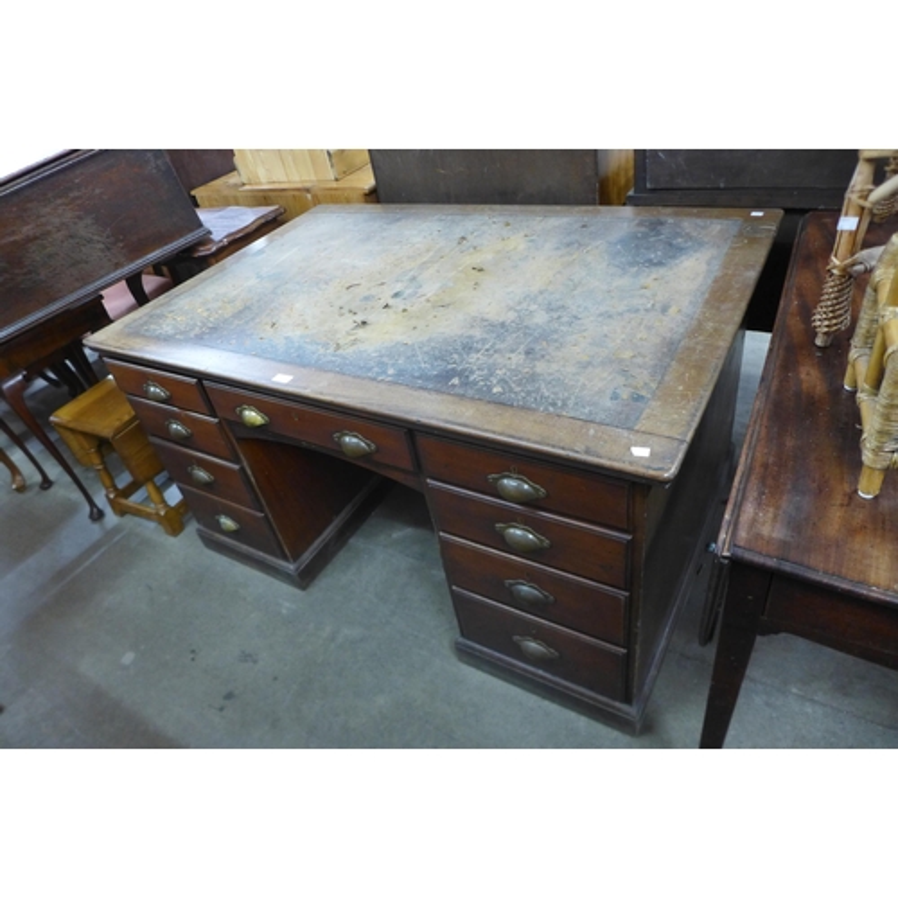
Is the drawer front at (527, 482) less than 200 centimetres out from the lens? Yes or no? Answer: Yes.
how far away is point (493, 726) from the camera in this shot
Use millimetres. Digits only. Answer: 1758
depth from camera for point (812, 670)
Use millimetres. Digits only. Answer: 1773
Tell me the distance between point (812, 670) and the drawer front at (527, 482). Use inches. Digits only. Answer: 37.1
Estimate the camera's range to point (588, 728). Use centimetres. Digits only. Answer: 172.8
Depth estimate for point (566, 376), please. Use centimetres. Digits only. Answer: 136.8
